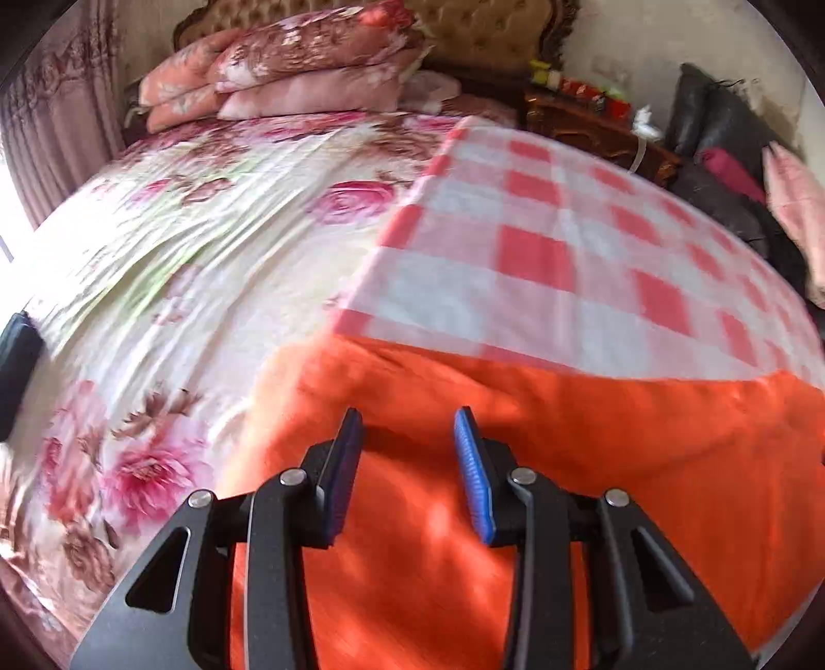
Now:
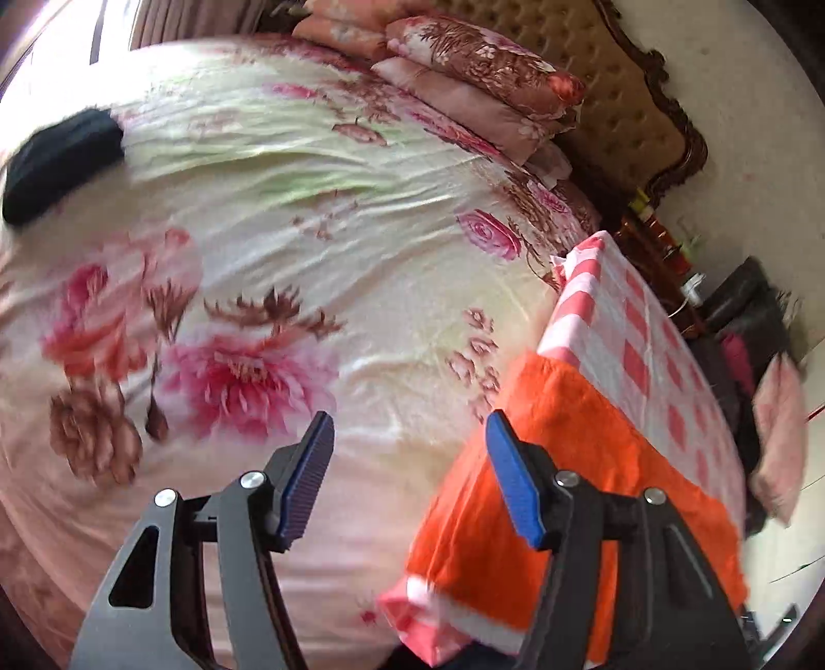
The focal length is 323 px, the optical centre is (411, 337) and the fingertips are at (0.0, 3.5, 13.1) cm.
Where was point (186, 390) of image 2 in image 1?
[117, 504]
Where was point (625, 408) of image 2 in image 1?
[502, 336]
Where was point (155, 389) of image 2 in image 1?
[103, 511]
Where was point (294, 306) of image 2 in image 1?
[163, 398]
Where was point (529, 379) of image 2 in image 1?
[269, 390]
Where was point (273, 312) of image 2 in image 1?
[151, 411]
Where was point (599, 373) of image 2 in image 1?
[424, 312]
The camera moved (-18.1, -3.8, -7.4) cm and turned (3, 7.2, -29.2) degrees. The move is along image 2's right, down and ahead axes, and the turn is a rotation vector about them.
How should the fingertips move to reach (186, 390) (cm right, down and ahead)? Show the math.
Same point in image 1: (117, 504)
Lens distortion: too large to triangulate
Depth by eye ~ 21.1 cm
Right of the camera ~ -18.2 cm
Down from the camera ~ 4.2 cm
Offset = (right, down, depth) - fingertips = (-18.2, 4.2, 21.1) - (0.0, 3.5, 13.1) = (-18.2, 0.7, 8.0) cm
Between the fingers? no
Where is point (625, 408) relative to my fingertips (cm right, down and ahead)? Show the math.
Same point in image 1: (502, 336)
Lens distortion: too large to triangulate
Depth by eye ~ 25.1 cm
Right of the camera ~ 20.3 cm
Down from the camera ~ 6.7 cm
Offset = (right, down, depth) - fingertips = (20.3, 6.7, 25.1) - (0.0, 3.5, 13.1) = (20.3, 3.2, 12.0) cm
Between the fingers? no
